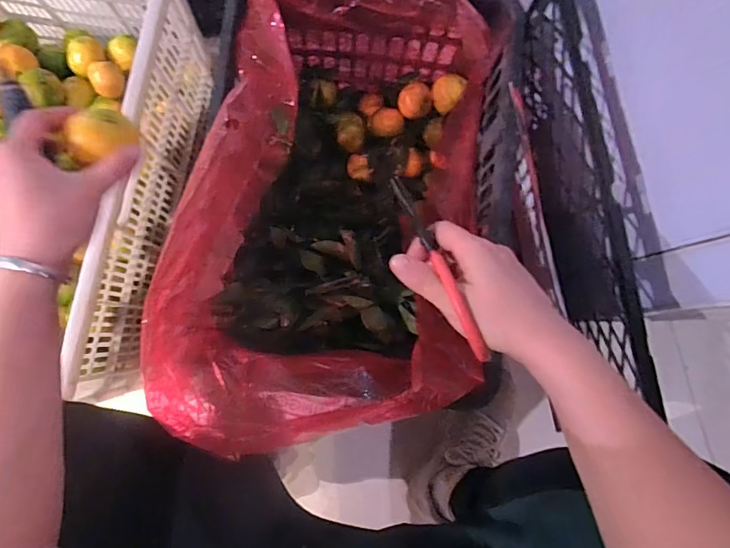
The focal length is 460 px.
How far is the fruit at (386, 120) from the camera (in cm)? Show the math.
Endpoints: (368, 122), (405, 122)
Actual size ≈ 5.8 cm
Apparent size = 405 − 368 = 37 px
Depth = focal length × actual size / apparent size = 460 × 5.8 / 37 = 72.1 cm
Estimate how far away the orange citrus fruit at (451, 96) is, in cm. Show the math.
Endpoints: (446, 73), (446, 114)
Actual size ≈ 6.1 cm
Apparent size = 114 − 73 = 41 px
Depth = focal length × actual size / apparent size = 460 × 6.1 / 41 = 68.4 cm
